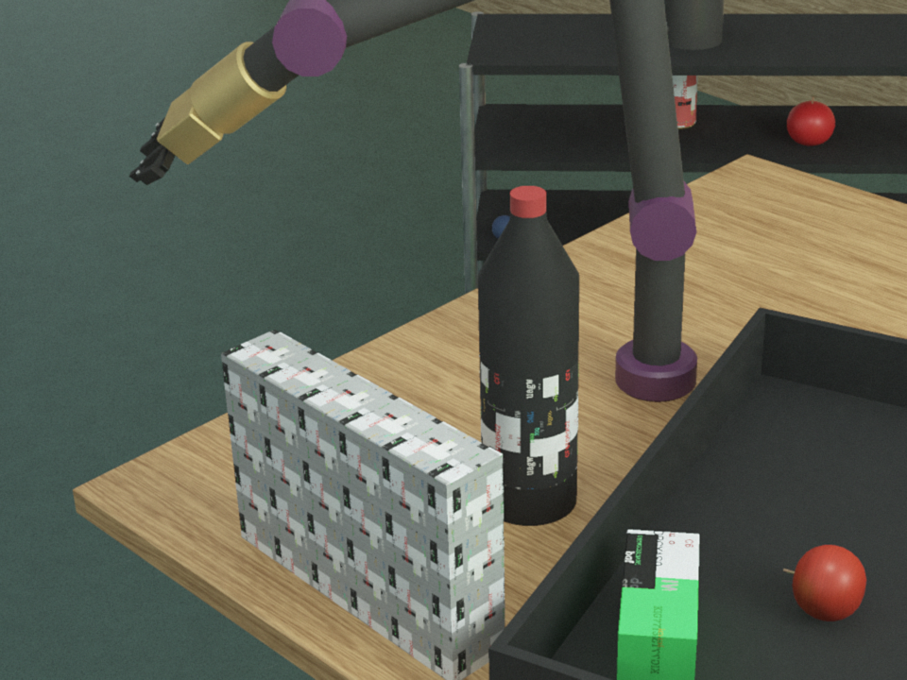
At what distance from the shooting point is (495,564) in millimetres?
1273

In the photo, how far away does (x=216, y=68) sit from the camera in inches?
59.23

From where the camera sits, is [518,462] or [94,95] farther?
[94,95]

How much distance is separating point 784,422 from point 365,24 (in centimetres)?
57.1

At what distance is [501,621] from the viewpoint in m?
1.306

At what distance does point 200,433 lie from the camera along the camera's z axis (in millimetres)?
1629

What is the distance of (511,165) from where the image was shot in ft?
8.121

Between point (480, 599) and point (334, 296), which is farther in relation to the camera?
point (334, 296)

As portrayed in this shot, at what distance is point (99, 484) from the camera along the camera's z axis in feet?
5.099

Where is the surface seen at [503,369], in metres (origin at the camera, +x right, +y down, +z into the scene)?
(0.043, 0.026, 1.403)

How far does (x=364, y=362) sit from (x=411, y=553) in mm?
502

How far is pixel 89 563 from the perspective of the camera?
2662mm

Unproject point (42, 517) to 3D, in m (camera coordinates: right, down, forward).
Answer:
(-0.703, 0.303, 2.780)

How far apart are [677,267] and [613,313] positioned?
0.755 ft

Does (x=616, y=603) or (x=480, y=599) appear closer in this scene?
(x=480, y=599)

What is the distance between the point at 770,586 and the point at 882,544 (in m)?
0.122

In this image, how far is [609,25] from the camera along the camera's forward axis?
2.542m

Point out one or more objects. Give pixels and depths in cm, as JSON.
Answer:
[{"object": "box", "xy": [658, 606], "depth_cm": 125.8}]
